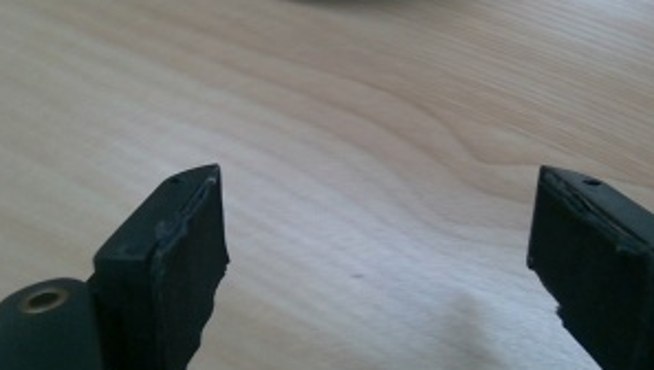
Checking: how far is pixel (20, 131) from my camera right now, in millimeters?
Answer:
185 mm.
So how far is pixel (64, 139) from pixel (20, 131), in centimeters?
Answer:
2.0 cm.
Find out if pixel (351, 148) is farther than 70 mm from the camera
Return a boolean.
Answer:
True
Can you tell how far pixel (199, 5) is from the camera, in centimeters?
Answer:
20.6 cm.
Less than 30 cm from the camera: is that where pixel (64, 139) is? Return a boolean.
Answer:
True
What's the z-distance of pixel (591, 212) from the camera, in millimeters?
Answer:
78 mm.
